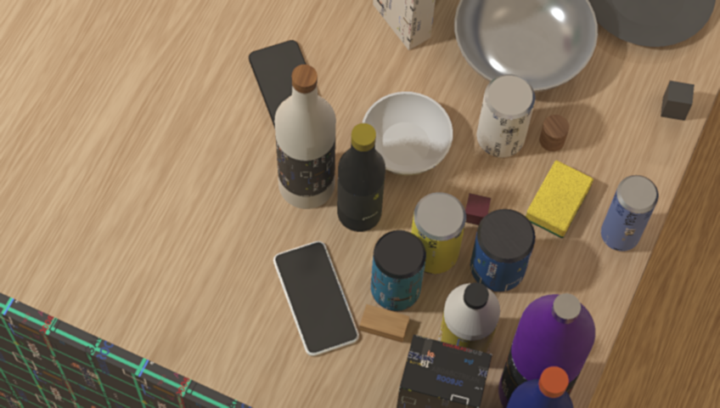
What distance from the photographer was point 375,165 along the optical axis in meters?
1.975

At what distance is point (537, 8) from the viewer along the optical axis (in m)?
2.255

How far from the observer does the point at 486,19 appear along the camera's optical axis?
2.245m

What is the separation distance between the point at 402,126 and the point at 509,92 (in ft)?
0.582

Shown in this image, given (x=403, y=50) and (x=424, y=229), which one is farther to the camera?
(x=403, y=50)

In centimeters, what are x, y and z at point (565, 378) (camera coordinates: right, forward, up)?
(22.2, 172.7, -18.9)

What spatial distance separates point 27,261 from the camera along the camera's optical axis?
82.35 inches

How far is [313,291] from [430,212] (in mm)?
197

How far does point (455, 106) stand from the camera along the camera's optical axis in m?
2.199

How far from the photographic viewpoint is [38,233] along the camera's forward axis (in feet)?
6.917

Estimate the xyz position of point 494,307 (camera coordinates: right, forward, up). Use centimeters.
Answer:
(16.4, 193.8, -12.5)

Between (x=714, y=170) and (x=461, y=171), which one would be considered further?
(x=714, y=170)

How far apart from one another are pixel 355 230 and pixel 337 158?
0.362 feet

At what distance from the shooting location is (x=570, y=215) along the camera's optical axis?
2105mm

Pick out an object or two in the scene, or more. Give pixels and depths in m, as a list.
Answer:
- bottle (548, 342): 1.786 m

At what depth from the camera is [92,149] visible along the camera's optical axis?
2.160 metres

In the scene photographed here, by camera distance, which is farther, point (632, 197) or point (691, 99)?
point (691, 99)

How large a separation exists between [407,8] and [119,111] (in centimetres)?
41.9
